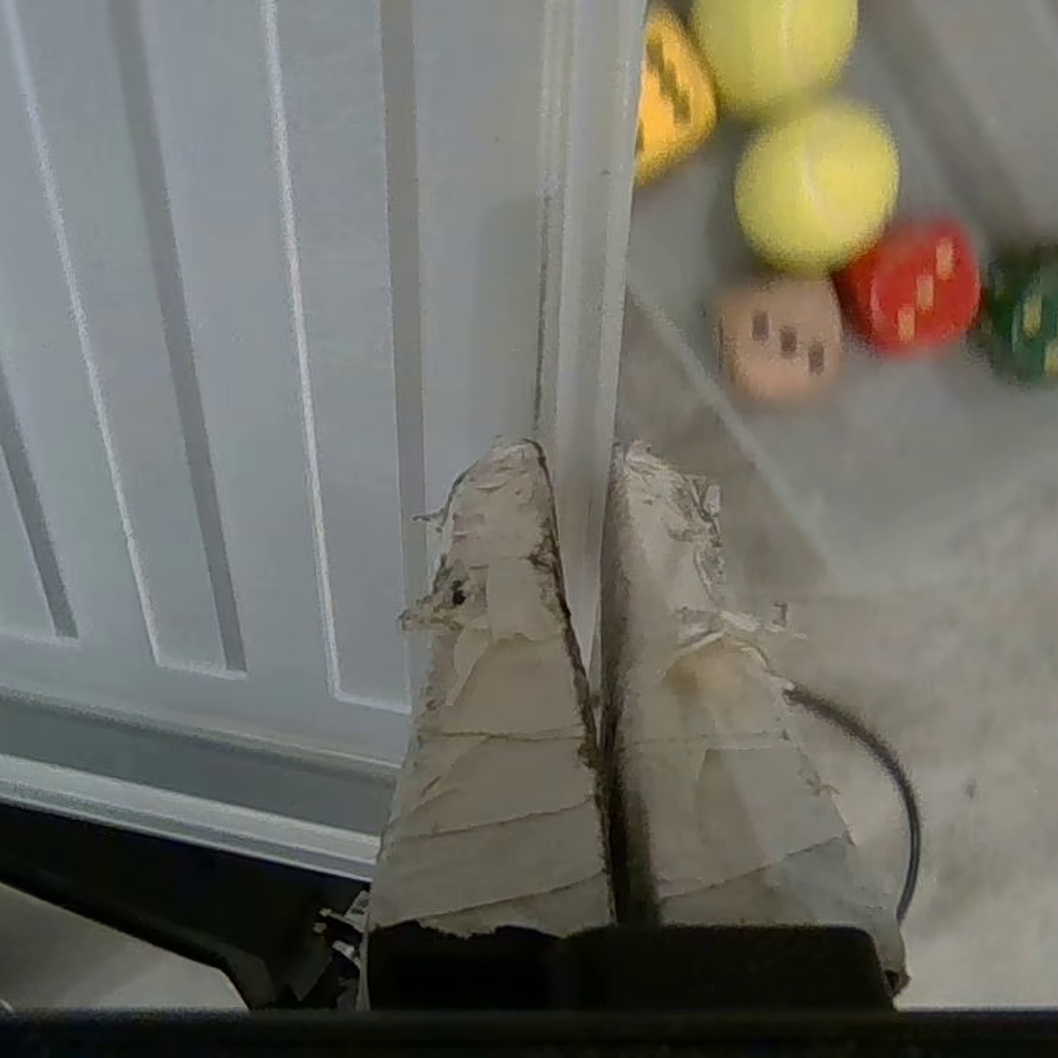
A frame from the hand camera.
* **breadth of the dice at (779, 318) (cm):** 5.1
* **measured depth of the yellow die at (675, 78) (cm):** 35.7
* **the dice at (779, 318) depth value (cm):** 39.2
